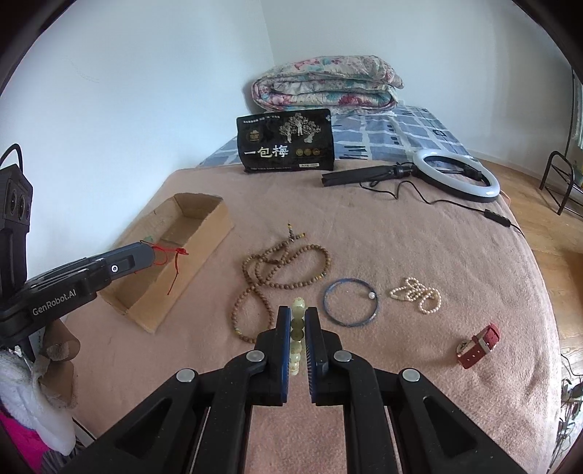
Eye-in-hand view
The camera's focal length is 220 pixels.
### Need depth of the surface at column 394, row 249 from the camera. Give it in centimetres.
approx. 31.7 centimetres

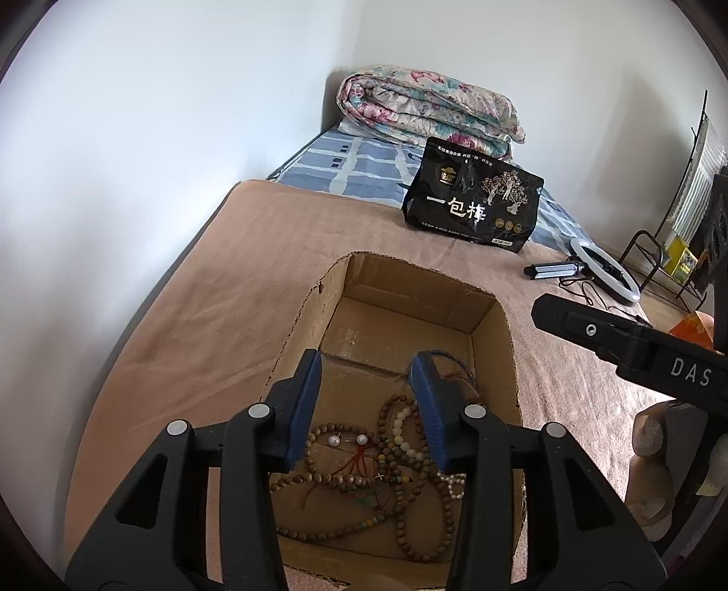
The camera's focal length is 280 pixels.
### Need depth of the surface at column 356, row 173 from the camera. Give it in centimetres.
approx. 63.9 centimetres

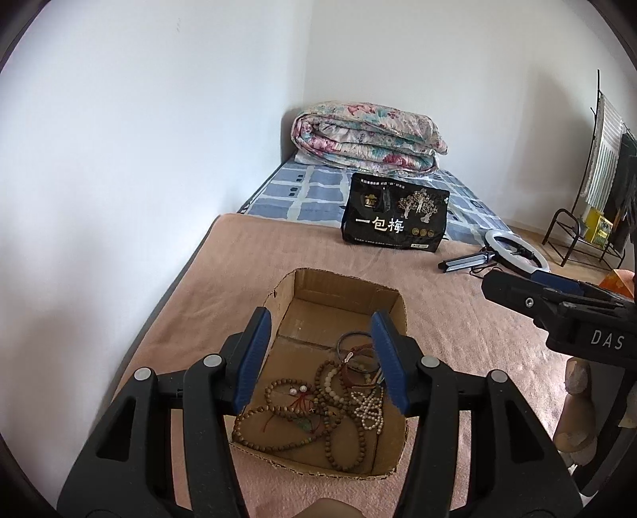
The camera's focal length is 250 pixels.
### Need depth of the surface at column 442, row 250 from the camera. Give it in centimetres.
approx. 55.6 centimetres

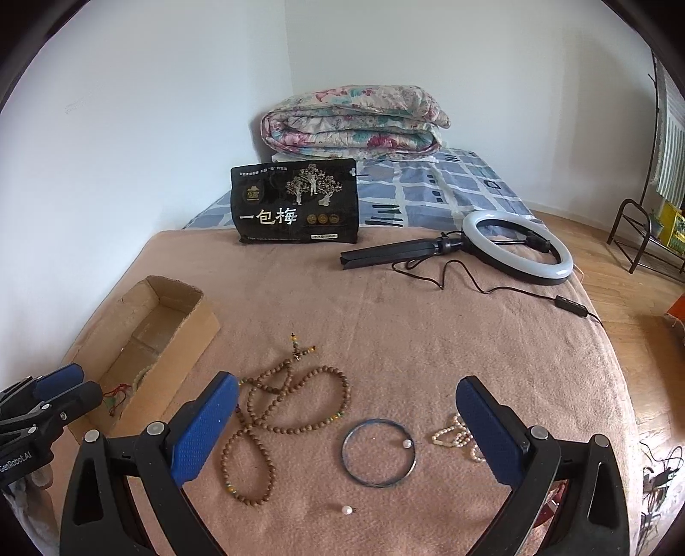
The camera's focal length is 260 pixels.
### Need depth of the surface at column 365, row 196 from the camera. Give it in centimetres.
approx. 66.8 centimetres

